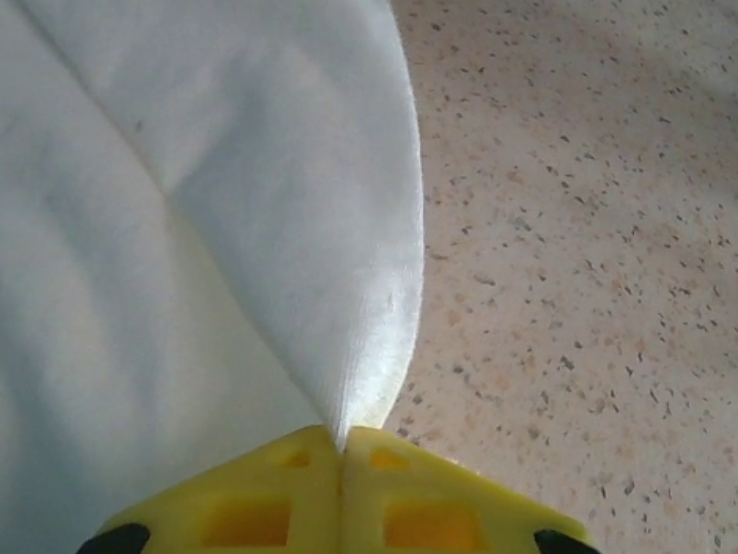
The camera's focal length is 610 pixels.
Between the point at (435, 257) and the point at (178, 430), which is at greater depth?
the point at (435, 257)

Can you tell if the point at (203, 16) is closer to the camera than the t-shirt located at (65, 177)?
nope

What's the depth to the point at (147, 159)?
about 12.9 centimetres

So which is further, the point at (419, 376) or the point at (213, 450)?
the point at (419, 376)

Measure the point at (213, 450) to the t-shirt located at (65, 177), straight line.
about 6.2 centimetres

What distance separates the point at (608, 35) from the point at (419, 376)?
about 18.6 centimetres

what is distance of the point at (608, 35) to the camera
about 25.1 centimetres

how far is the point at (203, 16) from the point at (435, 257) in real life
about 8.3 centimetres

